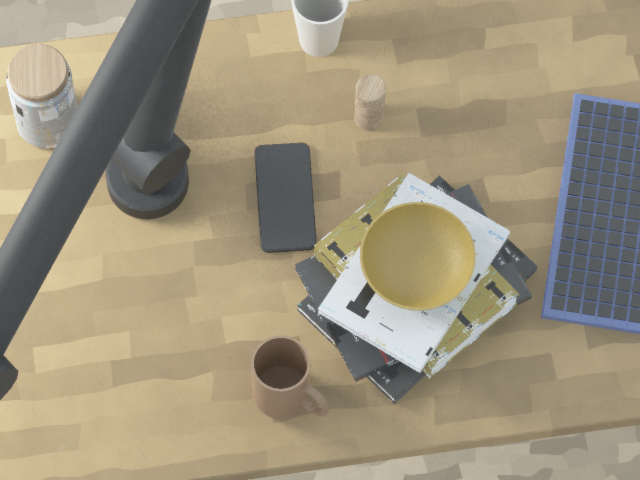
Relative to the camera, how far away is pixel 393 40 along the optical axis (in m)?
3.30

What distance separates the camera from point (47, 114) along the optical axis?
314.6 centimetres

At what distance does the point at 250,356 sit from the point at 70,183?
17.91 inches

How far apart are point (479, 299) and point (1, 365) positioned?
62.3 cm

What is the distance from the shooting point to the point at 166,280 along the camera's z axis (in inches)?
125.19

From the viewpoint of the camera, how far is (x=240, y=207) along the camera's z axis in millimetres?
3217

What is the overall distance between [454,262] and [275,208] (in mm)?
249

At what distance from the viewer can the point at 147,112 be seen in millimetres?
3020

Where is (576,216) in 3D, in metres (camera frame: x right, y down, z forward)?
(0.315, -0.029, 3.198)

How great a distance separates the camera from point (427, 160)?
324.3 cm

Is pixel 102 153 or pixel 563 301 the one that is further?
pixel 563 301

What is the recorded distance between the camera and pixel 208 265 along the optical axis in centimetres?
318.8

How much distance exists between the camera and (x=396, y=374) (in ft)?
10.24

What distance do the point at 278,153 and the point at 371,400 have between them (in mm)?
339

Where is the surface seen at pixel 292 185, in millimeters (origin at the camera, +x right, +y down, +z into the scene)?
(-34, -67, 3219)

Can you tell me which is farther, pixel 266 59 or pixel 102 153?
pixel 266 59

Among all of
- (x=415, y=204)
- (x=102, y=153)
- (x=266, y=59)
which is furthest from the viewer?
(x=266, y=59)
